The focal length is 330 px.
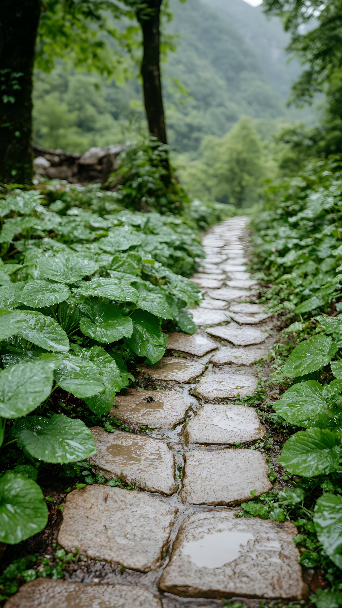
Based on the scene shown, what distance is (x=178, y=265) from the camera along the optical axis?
12.1ft

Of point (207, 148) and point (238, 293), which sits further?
point (207, 148)

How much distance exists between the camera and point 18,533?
0.84m

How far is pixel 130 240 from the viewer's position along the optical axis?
257cm

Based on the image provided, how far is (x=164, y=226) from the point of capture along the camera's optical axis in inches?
148

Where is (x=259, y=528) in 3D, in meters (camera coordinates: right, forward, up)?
(0.28, 1.03, -0.71)

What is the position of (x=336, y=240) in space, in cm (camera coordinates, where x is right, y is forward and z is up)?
(145, 285, 56)

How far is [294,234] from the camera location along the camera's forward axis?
375 centimetres

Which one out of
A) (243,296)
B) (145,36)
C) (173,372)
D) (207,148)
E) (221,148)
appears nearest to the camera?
(173,372)

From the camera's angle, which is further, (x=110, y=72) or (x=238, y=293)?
(x=110, y=72)

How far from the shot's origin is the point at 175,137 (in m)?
46.3

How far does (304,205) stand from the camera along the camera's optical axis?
4410 mm

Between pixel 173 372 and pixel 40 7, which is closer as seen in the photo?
pixel 173 372

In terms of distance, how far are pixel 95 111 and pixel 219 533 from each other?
35.2 metres

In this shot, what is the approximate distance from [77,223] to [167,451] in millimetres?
2382

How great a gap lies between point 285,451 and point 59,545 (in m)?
0.77

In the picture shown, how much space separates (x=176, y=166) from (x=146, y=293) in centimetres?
686

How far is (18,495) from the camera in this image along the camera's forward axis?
3.01 feet

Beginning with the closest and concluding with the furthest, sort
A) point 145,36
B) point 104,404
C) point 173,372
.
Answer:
point 104,404 < point 173,372 < point 145,36

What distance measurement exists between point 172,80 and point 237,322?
6.71 metres

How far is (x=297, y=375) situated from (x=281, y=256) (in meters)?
2.61

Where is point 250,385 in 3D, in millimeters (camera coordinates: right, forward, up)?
(457, 1881, -469)

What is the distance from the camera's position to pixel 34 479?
112cm
